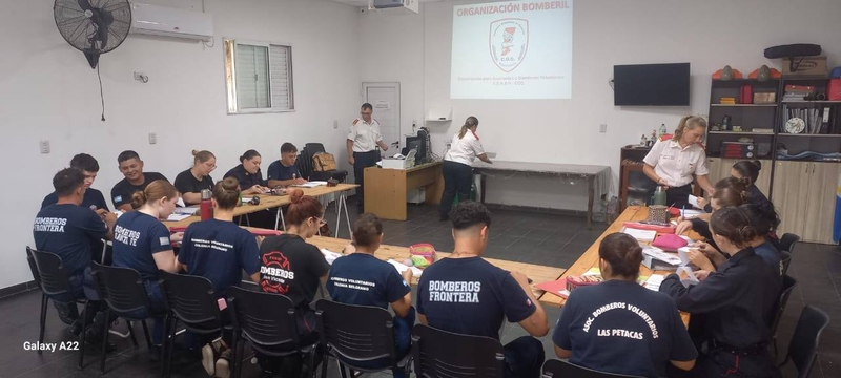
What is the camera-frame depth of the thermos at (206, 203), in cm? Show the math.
Edges: (205, 188), (206, 220)
Real span across the line of sight ≈ 22.6 cm
Span in pixels = sqrt((206 - 205)^2 + (220 - 188)^2) = 32 px
Focal length ≈ 570 px
Depth = focal length * real span / span in pixels = 570 * 22.6 / 32 = 402.6 cm
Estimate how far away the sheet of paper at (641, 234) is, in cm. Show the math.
Edges: (621, 231), (655, 235)
Real span across the line of sight ≈ 22.5 cm
Span in pixels = sqrt((655 - 621)^2 + (235 - 231)^2) = 34 px
Depth = focal length * real span / span in pixels = 570 * 22.5 / 34 = 377.2 cm
